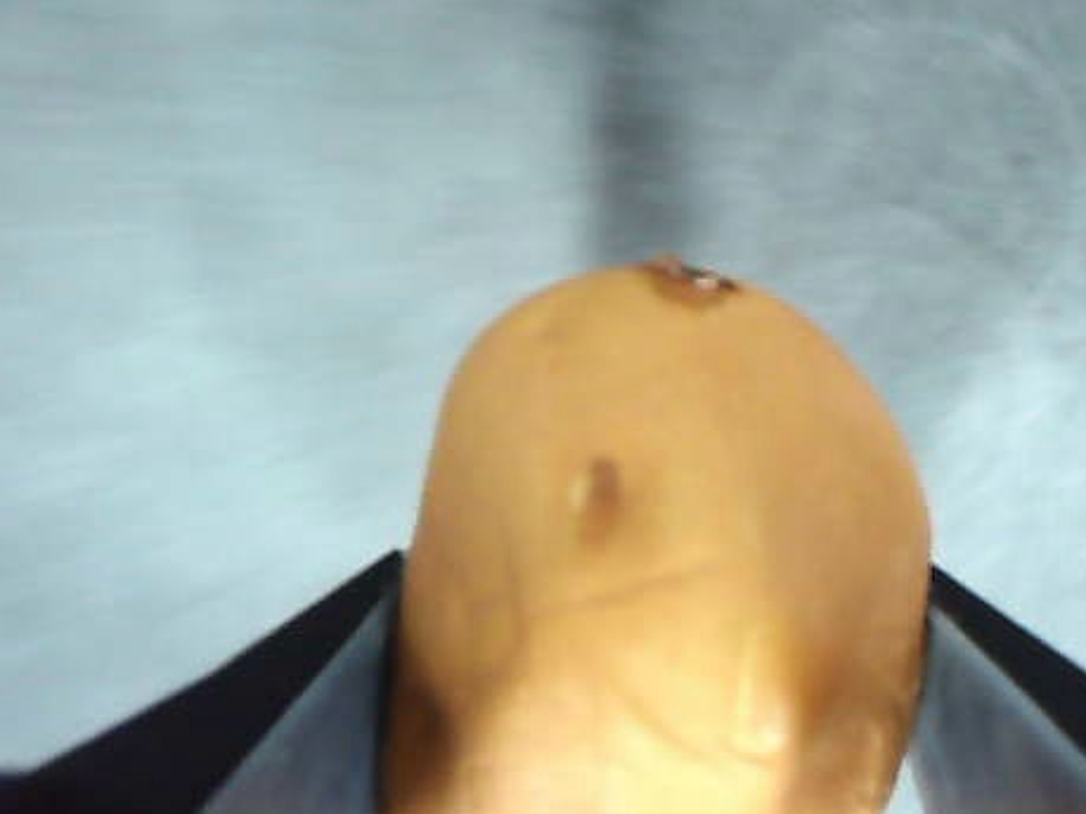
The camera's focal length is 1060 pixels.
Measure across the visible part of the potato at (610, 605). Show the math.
Real size ≈ 5.1 cm
Endpoints: (406, 585), (921, 636)
Size in the image = √((921 - 406)² + (636 - 585)²) = 518 px
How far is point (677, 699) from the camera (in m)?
0.084
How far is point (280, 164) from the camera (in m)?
0.165
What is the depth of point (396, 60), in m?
0.156
